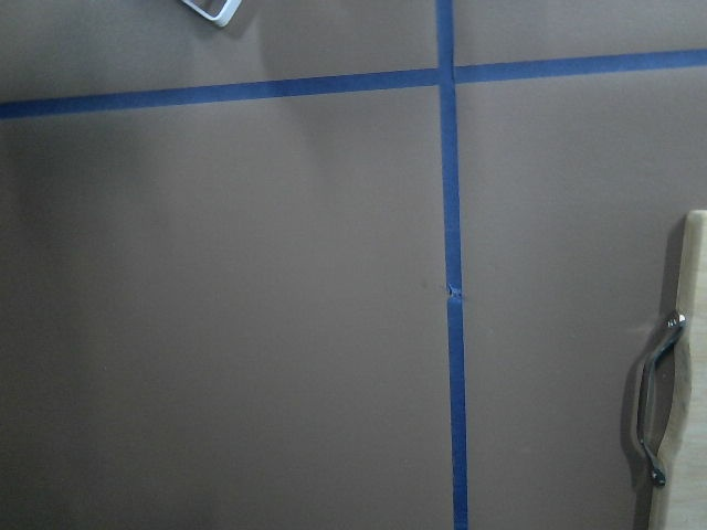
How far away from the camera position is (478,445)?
1.139 feet

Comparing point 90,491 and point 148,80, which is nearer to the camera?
point 148,80

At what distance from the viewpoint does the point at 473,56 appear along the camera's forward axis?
0.306 meters

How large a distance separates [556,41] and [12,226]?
0.362 metres

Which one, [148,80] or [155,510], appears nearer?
[148,80]

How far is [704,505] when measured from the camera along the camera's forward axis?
32.9 cm

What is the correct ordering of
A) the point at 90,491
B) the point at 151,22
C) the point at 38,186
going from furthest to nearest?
the point at 90,491
the point at 38,186
the point at 151,22

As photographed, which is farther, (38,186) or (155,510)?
(155,510)

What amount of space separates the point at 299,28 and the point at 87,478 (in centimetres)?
33.8

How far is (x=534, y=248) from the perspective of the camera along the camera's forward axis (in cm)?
32.4

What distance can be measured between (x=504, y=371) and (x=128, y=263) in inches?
10.11

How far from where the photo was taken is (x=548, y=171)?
0.315m

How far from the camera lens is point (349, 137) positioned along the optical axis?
0.318 meters

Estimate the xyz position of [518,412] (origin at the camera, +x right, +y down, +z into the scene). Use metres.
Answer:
(0.109, 0.096, 0.342)

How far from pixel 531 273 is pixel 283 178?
0.168 meters

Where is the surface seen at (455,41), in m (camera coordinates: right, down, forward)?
(0.060, -0.135, 0.305)

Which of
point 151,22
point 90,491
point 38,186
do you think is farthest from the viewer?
point 90,491

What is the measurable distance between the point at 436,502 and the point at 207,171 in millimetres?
271

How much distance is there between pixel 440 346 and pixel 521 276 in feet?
0.226

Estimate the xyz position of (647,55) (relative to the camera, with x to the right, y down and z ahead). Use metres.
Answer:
(0.173, -0.125, 0.301)

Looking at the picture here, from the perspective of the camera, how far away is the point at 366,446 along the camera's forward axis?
1.152 ft

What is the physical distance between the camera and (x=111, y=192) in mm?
330

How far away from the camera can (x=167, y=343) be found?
345mm
